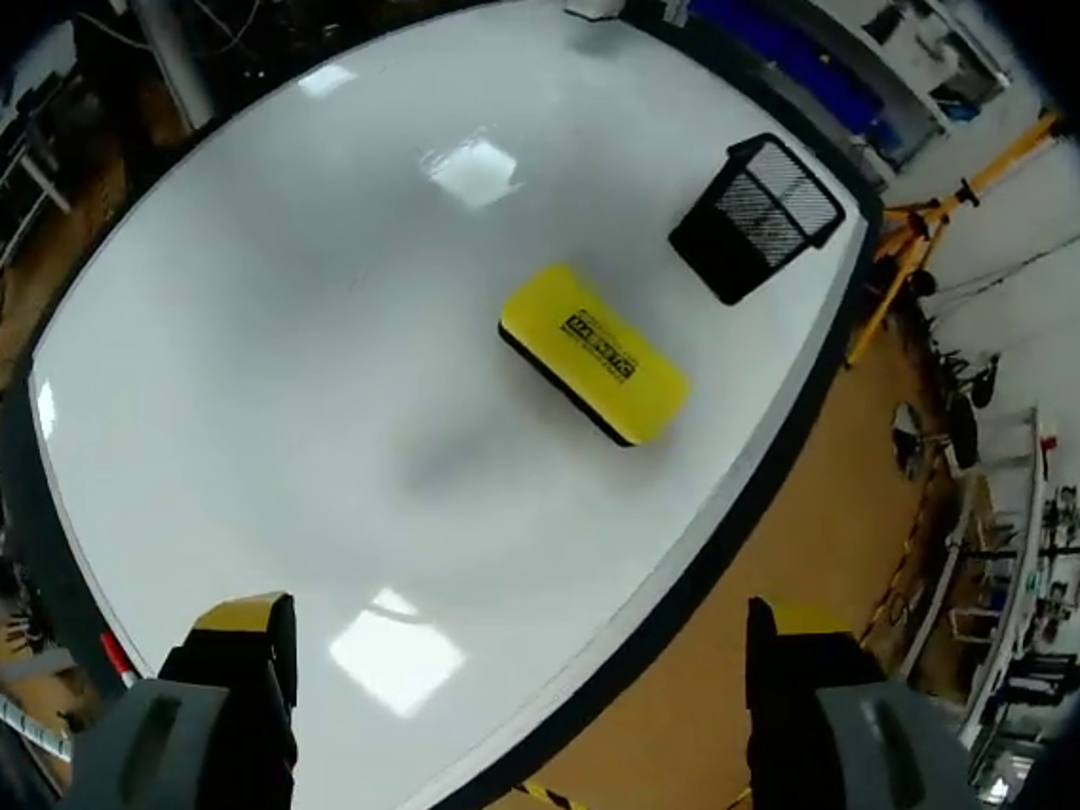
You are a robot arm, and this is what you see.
Q1. If the camera turned toward the basket at (x=767, y=210) and badly overshot, from which edge of the view would the basket at (x=767, y=210) leave, right or left?
A1. Left.

Q2. Would turning the camera to the right make the basket at (x=767, y=210) drift toward the edge of the frame?
A2. No.

